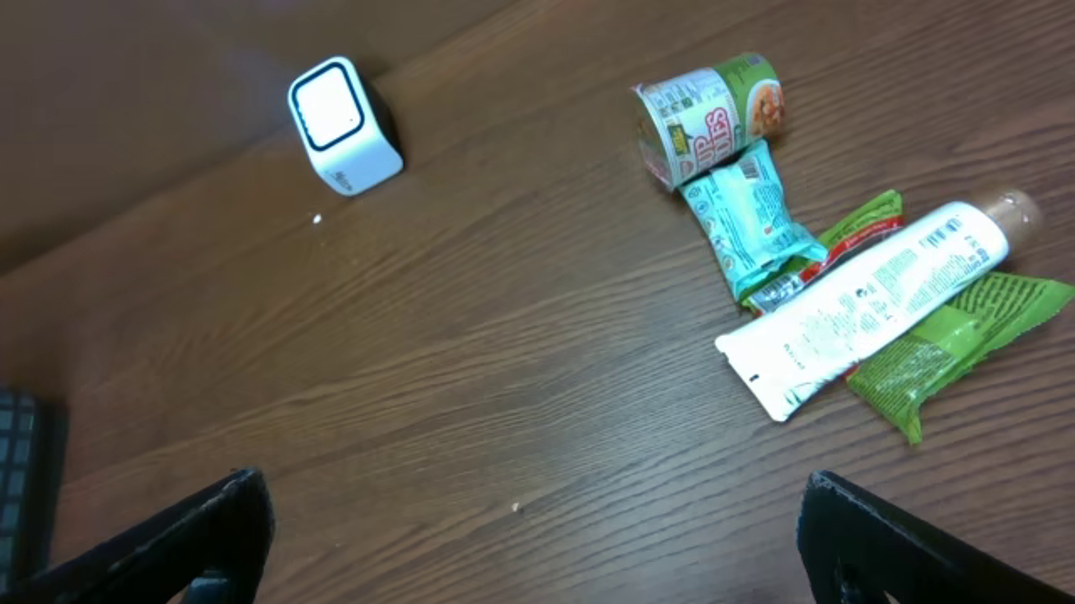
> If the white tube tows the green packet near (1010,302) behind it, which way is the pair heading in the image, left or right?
left
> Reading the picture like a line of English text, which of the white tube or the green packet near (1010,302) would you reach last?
the green packet
